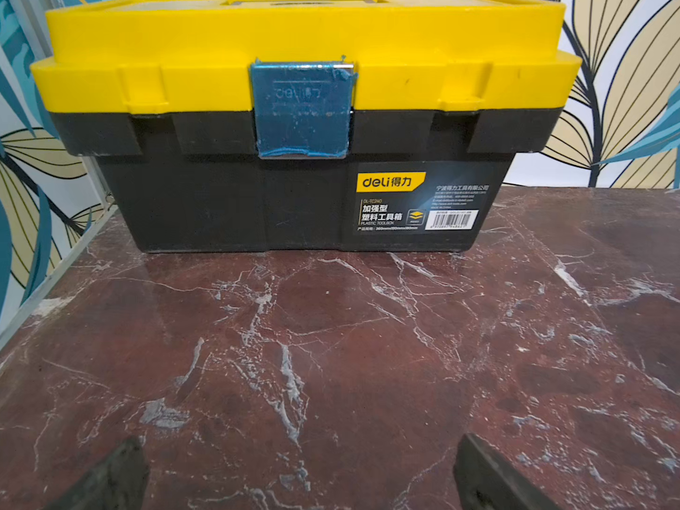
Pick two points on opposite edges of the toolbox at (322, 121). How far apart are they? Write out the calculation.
Actual span ≈ 34.0 cm
Endpoints: (54, 122), (556, 121)
Span in pixels = √((556 − 54)² + (122 − 121)²) = 502 px
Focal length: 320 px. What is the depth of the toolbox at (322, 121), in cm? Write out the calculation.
Depth = focal length × actual span / span in pixels = 320 × 34.0 / 502 = 21.7 cm
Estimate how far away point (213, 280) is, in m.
0.286
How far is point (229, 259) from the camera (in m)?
0.307
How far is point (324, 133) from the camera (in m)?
0.217
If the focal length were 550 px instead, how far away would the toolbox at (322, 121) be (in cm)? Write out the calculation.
Depth = focal length × actual span / span in pixels = 550 × 34.0 / 502 = 37.3 cm
